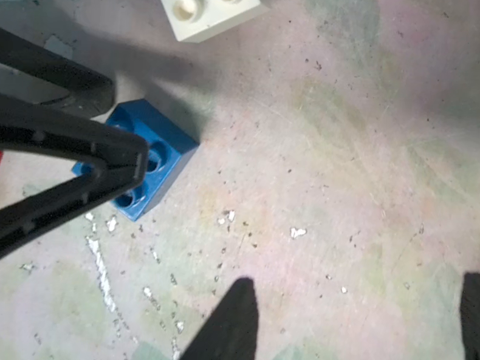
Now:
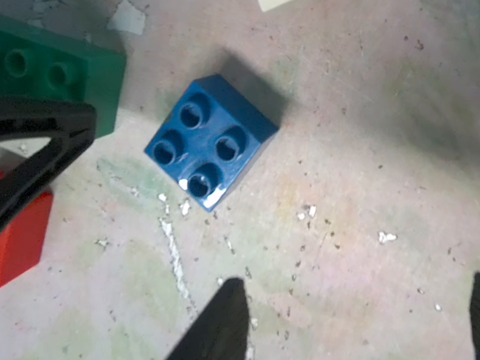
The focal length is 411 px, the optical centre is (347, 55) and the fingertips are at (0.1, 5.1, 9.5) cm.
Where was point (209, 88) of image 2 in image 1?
[134, 111]
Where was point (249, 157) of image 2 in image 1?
[171, 169]
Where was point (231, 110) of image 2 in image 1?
[155, 129]
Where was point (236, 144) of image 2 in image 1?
[158, 157]
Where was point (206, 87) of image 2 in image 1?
[131, 110]
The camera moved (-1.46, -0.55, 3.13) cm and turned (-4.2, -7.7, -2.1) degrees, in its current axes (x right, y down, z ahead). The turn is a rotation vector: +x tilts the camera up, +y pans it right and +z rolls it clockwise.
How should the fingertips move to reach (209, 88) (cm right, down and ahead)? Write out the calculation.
Match in image 1: (134, 111)
Lens distortion: small, but non-square pixels can throw off triangulation
Depth by eye ≈ 14.6 cm
Right of the camera = (x − centre x) × depth / focal length = (209 − 347) × 14.6 / 411 = -4.9 cm
Down from the camera = (y − centre y) × depth / focal length = (88 − 55) × 14.6 / 411 = 1.2 cm
Offset = (right, down, depth) − fingertips = (-4.9, 1.2, 14.6) − (0.1, 5.1, 9.5) = (-5.0, -3.9, 5.1) cm
Between the fingers? no
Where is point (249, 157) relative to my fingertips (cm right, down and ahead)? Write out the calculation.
Match in image 1: (171, 169)
Lens distortion: small, but non-square pixels can throw off triangulation
Depth by eye ≈ 14.2 cm
Right of the camera ≈ -3.4 cm
Down from the camera ≈ 3.3 cm
Offset = (right, down, depth) − fingertips = (-3.4, 3.3, 14.2) − (0.1, 5.1, 9.5) = (-3.5, -1.8, 4.7) cm
Between the fingers? no
